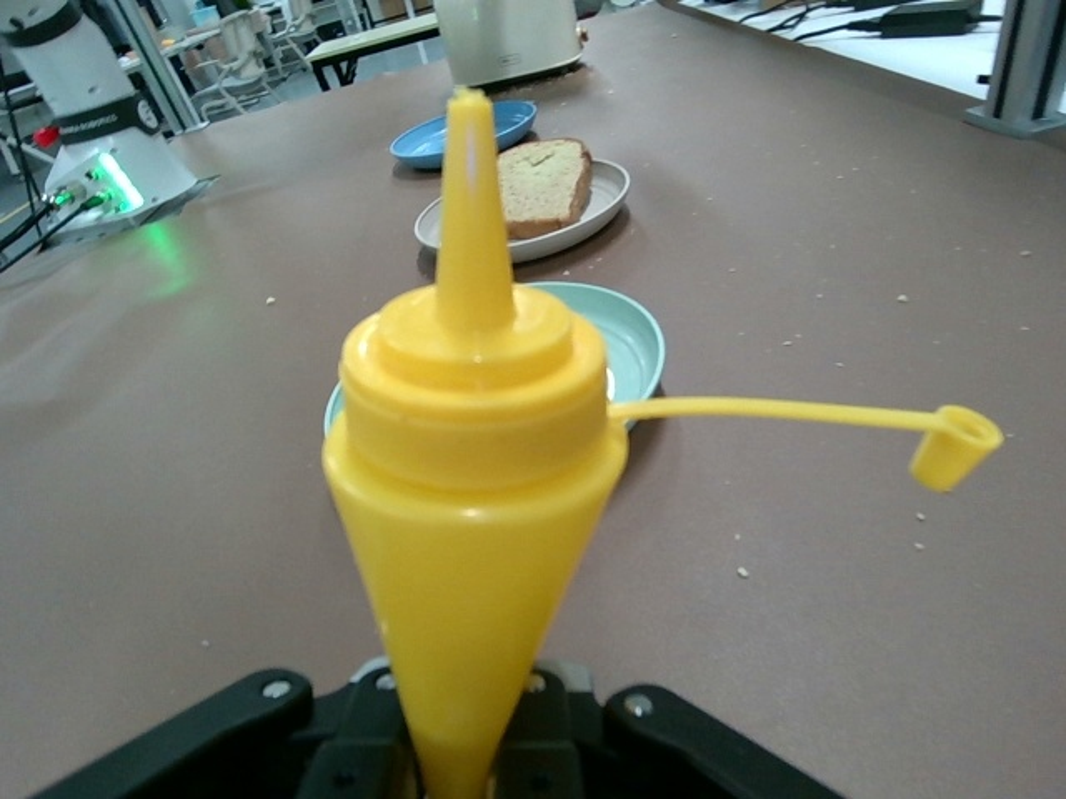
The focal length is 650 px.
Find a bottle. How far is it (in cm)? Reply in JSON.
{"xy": [475, 448], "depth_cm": 7.8}
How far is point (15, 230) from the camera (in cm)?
92.4
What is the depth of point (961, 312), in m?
0.361
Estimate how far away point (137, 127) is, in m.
0.941
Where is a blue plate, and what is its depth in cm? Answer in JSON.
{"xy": [427, 153], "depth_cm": 78.6}
